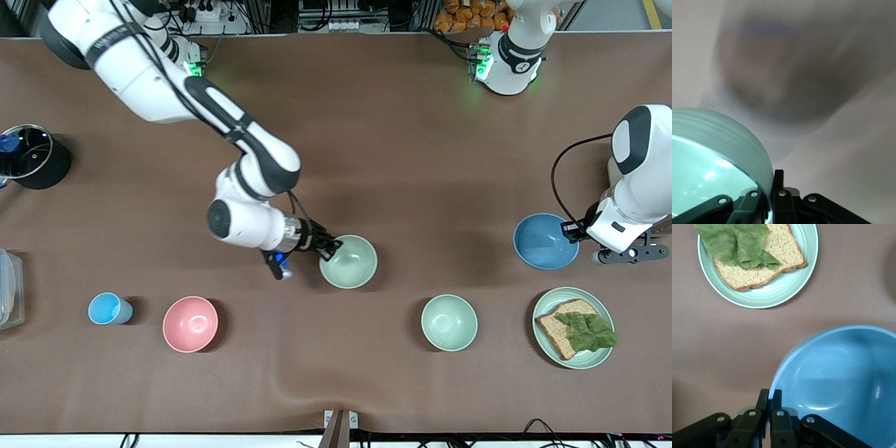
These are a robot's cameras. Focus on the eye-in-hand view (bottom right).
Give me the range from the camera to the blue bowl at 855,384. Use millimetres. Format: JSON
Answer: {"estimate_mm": 190}
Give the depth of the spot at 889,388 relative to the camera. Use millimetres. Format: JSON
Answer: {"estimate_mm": 173}
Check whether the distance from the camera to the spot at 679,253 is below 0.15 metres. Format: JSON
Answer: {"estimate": false}
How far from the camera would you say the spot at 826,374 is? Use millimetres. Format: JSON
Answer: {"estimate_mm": 189}
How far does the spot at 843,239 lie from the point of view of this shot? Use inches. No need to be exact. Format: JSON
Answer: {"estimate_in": 12}
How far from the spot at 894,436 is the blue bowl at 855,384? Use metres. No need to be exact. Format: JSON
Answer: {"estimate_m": 0.05}
